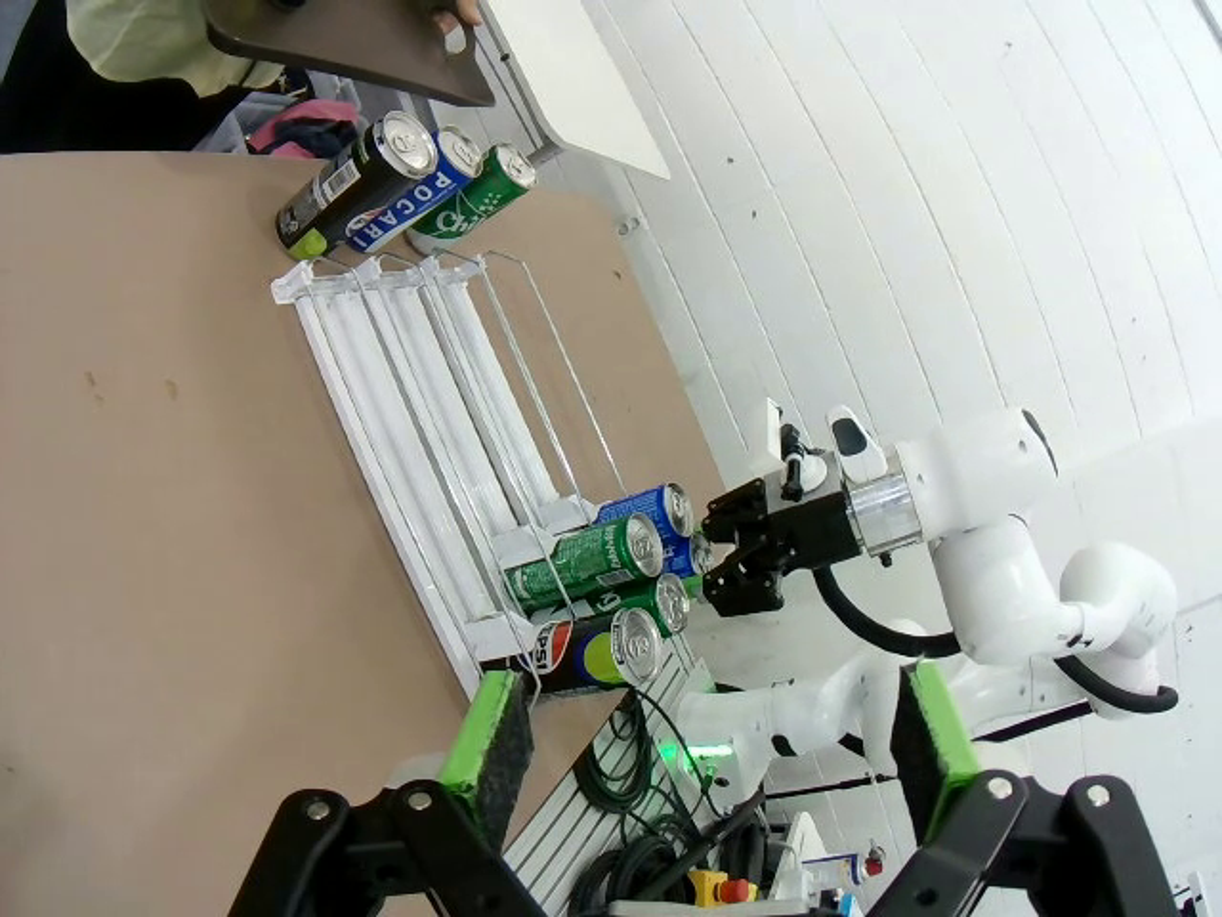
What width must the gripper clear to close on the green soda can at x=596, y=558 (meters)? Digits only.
0.046
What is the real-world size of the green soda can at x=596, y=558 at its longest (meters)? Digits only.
0.133
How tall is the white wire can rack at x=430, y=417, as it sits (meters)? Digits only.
0.043
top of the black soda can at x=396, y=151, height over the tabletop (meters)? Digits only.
0.141
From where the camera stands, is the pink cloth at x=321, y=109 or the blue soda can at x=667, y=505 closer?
blue soda can
